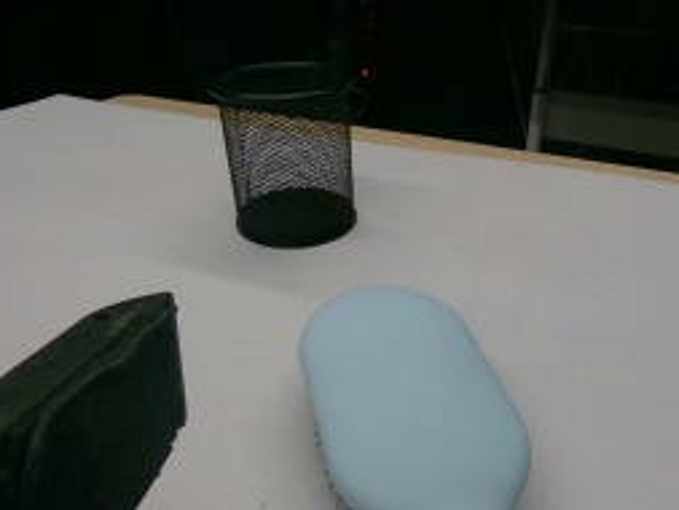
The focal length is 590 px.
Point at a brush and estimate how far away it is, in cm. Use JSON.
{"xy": [420, 417], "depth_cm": 20.0}
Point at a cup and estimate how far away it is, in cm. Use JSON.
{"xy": [288, 154], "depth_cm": 34.5}
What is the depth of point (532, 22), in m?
1.79
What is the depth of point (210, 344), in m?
0.29
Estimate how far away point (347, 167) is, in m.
0.38
